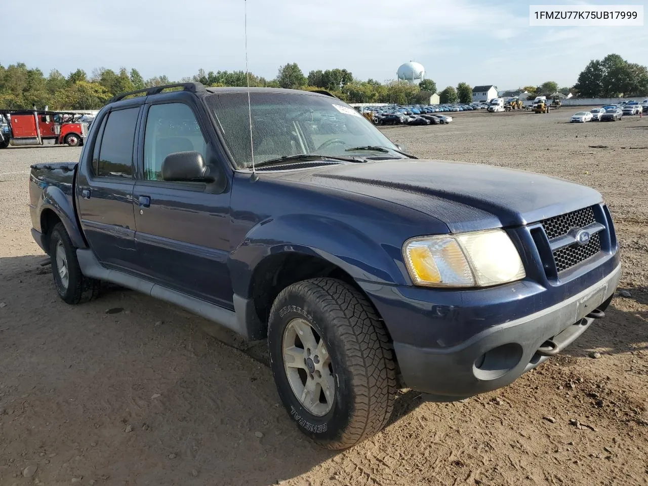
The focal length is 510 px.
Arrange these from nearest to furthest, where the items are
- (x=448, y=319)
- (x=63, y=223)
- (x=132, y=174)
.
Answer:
(x=448, y=319), (x=132, y=174), (x=63, y=223)

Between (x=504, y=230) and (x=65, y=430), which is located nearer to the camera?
(x=504, y=230)

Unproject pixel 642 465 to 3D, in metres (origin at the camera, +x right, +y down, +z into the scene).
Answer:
(1.49, 1.04, 2.37)

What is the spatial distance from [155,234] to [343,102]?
6.14 feet

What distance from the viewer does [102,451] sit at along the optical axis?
2682 mm

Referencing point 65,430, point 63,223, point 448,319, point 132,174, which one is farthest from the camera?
point 63,223

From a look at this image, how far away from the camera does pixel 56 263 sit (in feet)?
16.8

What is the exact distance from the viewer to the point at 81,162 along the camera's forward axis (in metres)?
4.55

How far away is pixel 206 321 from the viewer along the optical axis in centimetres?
443

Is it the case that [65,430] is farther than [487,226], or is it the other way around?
[65,430]

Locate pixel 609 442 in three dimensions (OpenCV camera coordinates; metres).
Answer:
(1.43, 1.00, 2.54)

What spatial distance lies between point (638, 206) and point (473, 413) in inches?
272

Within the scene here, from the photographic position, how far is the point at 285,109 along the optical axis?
3566 millimetres

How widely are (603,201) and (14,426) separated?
12.0 ft

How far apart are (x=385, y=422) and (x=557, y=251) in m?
1.16

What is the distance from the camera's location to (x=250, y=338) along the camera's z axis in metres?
2.97

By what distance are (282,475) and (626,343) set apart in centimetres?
261

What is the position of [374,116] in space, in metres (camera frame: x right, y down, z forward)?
(5.99, -14.86, 59.66)

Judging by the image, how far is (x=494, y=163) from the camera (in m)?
14.6

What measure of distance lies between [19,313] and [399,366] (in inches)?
161

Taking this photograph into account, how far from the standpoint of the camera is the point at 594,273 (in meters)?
2.55

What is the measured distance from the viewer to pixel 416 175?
2887 millimetres

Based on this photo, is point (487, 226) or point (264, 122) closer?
point (487, 226)
